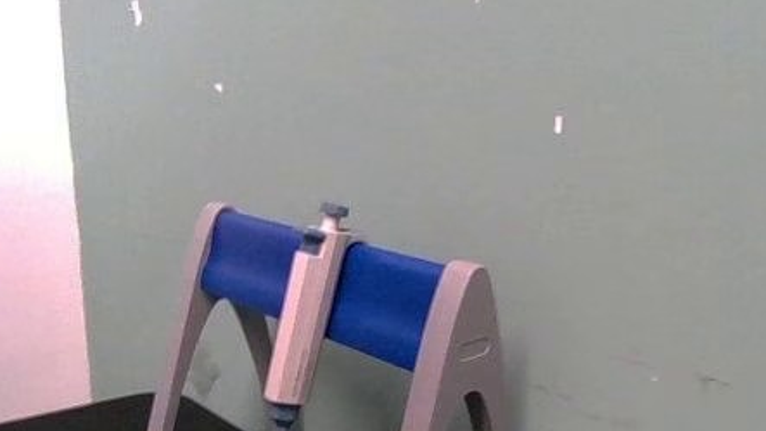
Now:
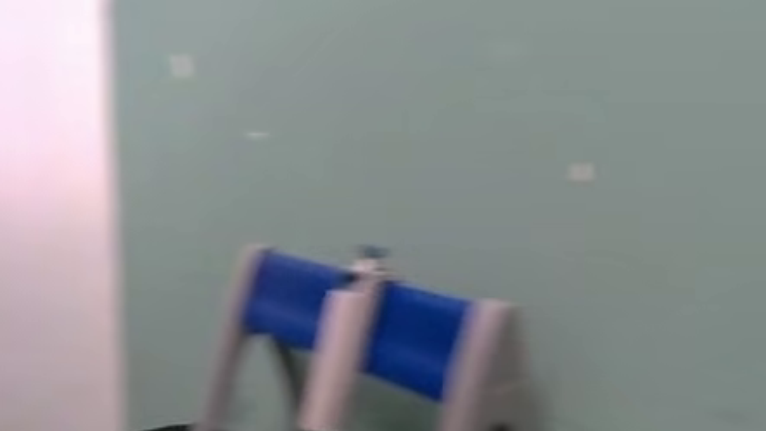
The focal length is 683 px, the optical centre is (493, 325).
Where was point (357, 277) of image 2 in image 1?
[320, 238]
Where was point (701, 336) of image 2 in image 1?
[684, 300]
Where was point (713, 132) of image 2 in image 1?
[700, 81]
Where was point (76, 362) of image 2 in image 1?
[36, 329]
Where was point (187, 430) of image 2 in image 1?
[153, 398]
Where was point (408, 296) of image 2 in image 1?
[376, 258]
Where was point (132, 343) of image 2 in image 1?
[95, 309]
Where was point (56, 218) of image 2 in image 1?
[9, 177]
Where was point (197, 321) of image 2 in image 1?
[161, 285]
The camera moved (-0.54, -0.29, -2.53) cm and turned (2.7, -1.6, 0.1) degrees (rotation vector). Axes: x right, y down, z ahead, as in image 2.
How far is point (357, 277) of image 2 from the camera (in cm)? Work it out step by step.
Match in image 1: (320, 238)
Lens distortion: small
With the camera's turn undone = (320, 238) rotated by (-2.7, 1.6, -0.1) degrees = (341, 271)
Disparity in x = 341 − 357 = -16 px
Pixels from centre = 341 − 493 = -152 px
Depth = (focal length × move right − pixels from centre × move ahead) / disparity = (683 × (-0.54) − (-152) × (-2.53)) / (-16) = (-368.82 − 384.56) / (-16) = -753.38 / (-16) = 47.1 cm
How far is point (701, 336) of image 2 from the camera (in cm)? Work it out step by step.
Match in image 1: (684, 300)
Lens distortion: small
With the camera's turn undone = (684, 300) rotated by (-2.7, 1.6, -0.1) degrees = (705, 332)
Disparity in x = 705 − 701 = 4 px, too small to triangulate
Estimated depth ≈ 43.6 cm
